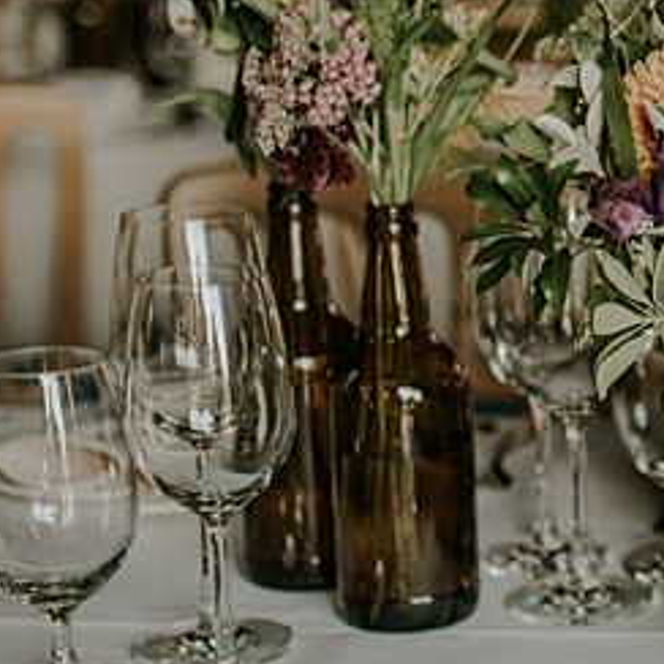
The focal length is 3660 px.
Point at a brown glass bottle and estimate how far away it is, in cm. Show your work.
Pixel: (404, 453)
Endpoints: (393, 208), (409, 627)
Apparent span = sqrt((409 - 393)^2 + (627 - 208)^2) = 419 px
Real span ≈ 19.7 cm
Distance = focal length * real span / apparent span = 3660 * 19.7 / 419 = 172.1 cm
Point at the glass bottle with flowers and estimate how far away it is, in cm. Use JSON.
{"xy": [374, 118], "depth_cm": 171.8}
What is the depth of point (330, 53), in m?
1.692
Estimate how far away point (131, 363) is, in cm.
163.3
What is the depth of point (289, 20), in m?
1.692
